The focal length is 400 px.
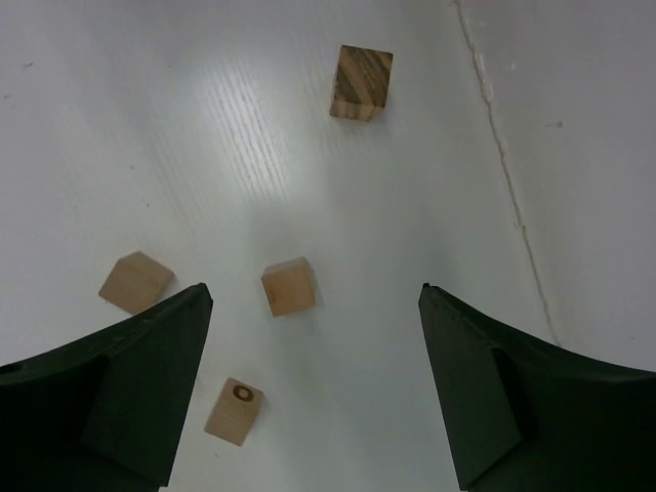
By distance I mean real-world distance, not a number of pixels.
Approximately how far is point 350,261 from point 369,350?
71mm

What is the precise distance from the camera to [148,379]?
0.10 metres

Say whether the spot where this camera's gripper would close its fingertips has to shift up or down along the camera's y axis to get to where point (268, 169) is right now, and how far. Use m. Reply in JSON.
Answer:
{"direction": "up", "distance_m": 0.073}

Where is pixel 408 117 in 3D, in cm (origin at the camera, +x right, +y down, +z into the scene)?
(5.4, -9.1, 28.1)

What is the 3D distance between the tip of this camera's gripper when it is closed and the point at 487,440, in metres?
0.08

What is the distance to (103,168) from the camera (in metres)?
0.28

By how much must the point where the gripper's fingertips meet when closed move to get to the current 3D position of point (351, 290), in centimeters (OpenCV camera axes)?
(2.1, 1.4, 15.1)

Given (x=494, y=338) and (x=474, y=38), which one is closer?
(x=494, y=338)

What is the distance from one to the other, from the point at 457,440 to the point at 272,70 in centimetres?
24.9

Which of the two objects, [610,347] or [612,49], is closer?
[612,49]

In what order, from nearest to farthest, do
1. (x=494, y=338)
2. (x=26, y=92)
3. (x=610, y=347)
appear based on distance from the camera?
(x=494, y=338) < (x=26, y=92) < (x=610, y=347)

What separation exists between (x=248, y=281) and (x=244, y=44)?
164 mm

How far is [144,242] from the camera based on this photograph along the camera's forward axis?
0.29 metres

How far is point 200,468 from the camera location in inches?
12.58

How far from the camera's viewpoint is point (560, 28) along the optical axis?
269 mm

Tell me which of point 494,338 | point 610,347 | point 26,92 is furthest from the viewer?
point 610,347

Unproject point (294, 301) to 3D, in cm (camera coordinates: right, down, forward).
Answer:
(-2.5, 3.7, 27.0)

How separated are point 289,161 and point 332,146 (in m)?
0.03

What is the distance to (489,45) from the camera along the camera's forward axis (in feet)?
0.89

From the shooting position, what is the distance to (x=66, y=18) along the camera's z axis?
0.26m

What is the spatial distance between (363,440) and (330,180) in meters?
0.21

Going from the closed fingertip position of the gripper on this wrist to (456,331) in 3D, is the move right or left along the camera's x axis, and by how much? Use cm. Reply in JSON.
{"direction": "right", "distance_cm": 4.1}

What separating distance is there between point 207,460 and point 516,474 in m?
0.30

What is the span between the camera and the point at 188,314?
0.13m

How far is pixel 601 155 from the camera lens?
0.931 feet

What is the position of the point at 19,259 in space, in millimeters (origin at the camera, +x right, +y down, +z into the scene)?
(-224, 10, 286)
